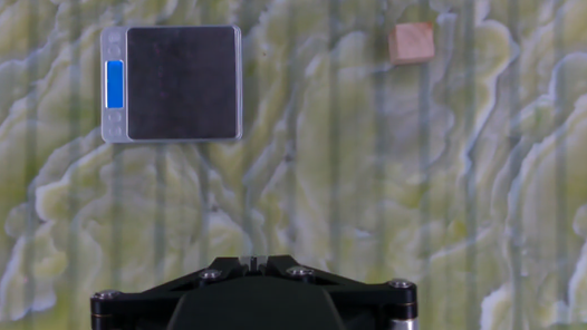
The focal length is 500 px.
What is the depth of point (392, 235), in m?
0.457
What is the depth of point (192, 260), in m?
0.464
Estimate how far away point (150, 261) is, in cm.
46.6
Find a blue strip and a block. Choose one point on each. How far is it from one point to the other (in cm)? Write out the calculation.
Blue strip: at (115, 66), depth ≈ 45.9 cm
Block: at (411, 39), depth ≈ 43.2 cm
Difference across the image ≈ 26.1 cm
Depth difference = 45.9 - 43.2 = 2.7 cm
Total distance = √(difference across the image² + depth difference²) = √(26.1² + 2.7²) = 26.2 cm
